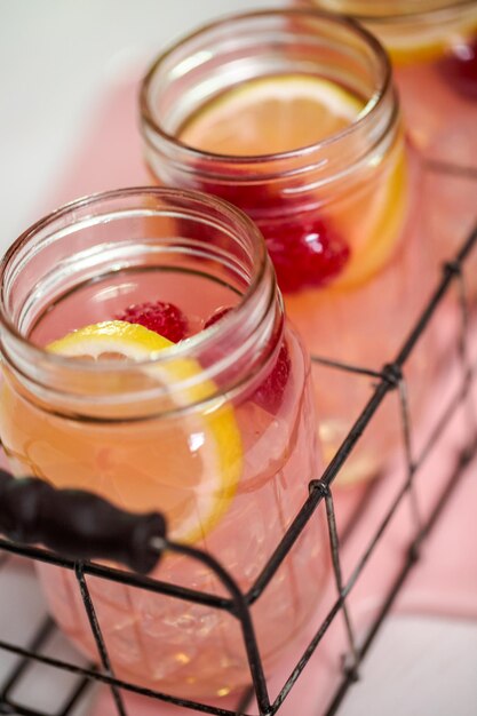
Q: How wide does the hand have to open to take the clear glass jar at column 312, row 196?
A: roughly 7.2 centimetres
Q: Report the longest visible dimension of the raspberry at column 273, row 378.
A: roughly 2.6 centimetres
Q: If you measured the lemon slice at column 145, row 448 with a tape, what would you get along its longest side?
A: roughly 5.6 centimetres
Q: Camera distance of the lemon slice at column 145, row 448?
A: roughly 39.4 centimetres
Q: bigger one? the glass jar rim at column 286, row 154 vs the clear glass jar at column 312, row 196
A: the clear glass jar
